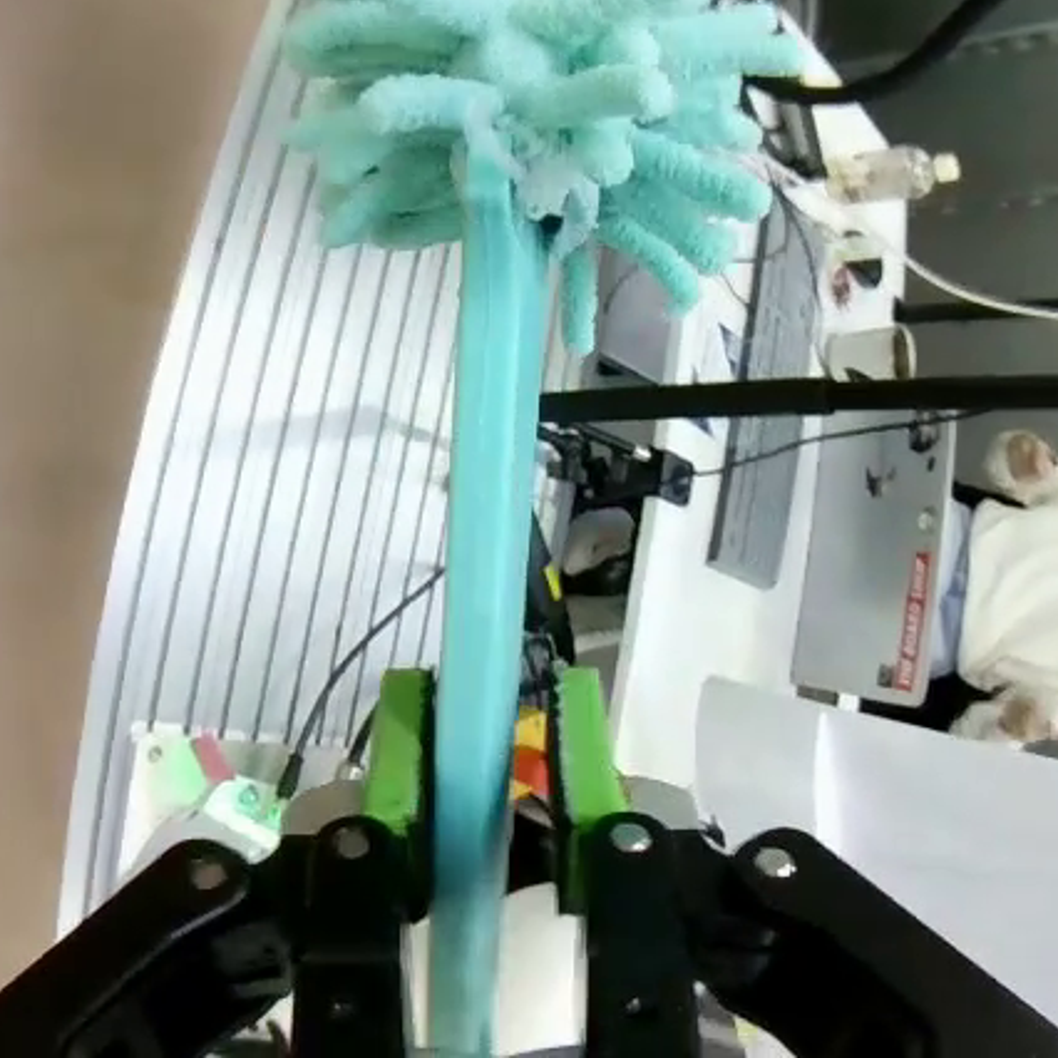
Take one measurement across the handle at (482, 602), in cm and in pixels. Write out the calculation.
Physical size ~ 1.0 cm
Opposite edges: (446, 601), (522, 605)
Apparent size = sqrt((522 - 446)**2 + (605 - 601)**2) = 76 px
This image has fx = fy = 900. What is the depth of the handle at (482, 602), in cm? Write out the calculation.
Distance = focal length * physical size / apparent size = 900 * 1.0 / 76 = 11.8 cm
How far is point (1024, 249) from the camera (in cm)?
218.2
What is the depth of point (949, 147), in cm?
237.9
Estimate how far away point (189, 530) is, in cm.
63.3
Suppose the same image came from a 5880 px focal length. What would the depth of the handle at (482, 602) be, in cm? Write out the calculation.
Distance = focal length * physical size / apparent size = 5880 * 1.0 / 76 = 77.4 cm
